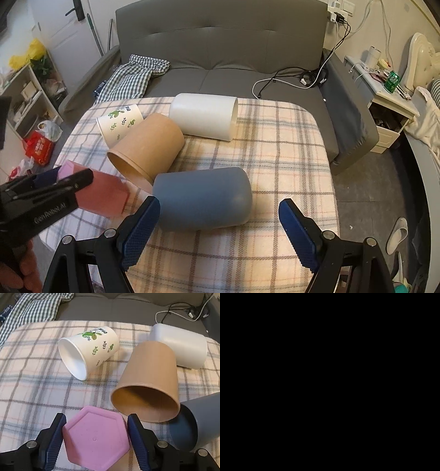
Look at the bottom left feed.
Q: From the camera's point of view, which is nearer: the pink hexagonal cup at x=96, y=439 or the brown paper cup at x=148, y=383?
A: The pink hexagonal cup.
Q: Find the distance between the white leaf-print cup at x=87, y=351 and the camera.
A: 18.8 cm.
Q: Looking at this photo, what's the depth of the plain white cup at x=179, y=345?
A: 21.3 cm.
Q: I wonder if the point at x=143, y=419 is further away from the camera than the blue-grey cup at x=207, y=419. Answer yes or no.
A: Yes.
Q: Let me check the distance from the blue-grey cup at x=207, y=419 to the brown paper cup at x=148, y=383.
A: 9.0 cm.
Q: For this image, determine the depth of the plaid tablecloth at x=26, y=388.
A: 21.6 cm.
